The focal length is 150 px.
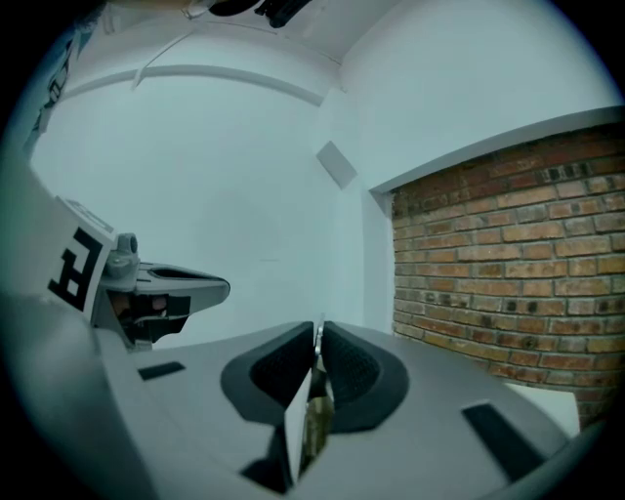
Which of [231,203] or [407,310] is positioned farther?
[407,310]

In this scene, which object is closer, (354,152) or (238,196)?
(238,196)

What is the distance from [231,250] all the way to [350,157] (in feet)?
2.24

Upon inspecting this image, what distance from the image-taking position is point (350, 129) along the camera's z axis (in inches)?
26.89

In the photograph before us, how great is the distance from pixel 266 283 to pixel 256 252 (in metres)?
0.13

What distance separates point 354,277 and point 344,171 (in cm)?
53.9

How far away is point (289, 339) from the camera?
7.7cm

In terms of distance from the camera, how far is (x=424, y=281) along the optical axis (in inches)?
22.03

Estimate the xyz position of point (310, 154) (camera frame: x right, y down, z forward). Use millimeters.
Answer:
(-28, -510, 727)

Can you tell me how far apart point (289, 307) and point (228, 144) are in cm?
78.5

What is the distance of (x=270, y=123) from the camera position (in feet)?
2.08

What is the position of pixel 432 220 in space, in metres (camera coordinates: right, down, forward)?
(0.511, -0.122, 0.542)

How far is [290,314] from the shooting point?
60.1 cm

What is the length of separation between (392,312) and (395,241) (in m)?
0.38

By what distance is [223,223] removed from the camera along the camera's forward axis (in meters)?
0.51

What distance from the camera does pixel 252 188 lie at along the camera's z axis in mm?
576

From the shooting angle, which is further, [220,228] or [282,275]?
[282,275]

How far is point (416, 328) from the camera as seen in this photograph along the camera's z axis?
1.827 ft

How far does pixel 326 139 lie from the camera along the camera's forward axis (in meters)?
0.64

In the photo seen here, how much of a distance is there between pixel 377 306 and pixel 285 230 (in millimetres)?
554

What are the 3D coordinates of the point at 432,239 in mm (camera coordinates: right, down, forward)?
(505, -36, 541)
